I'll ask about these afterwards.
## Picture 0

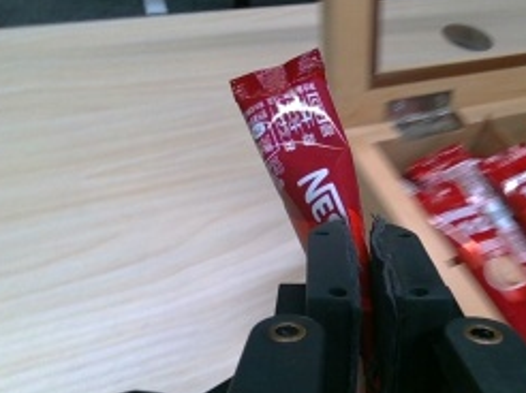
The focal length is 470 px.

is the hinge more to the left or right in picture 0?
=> right
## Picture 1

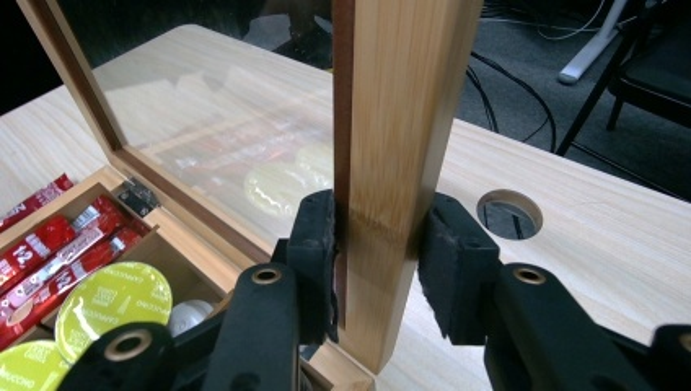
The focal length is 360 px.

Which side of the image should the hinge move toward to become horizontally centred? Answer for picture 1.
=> right
